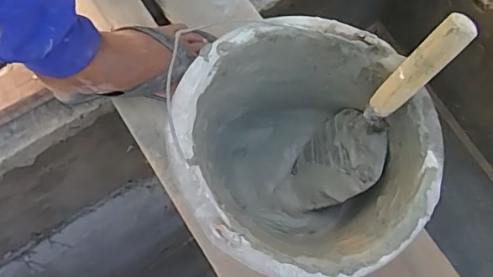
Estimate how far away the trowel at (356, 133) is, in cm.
49.2
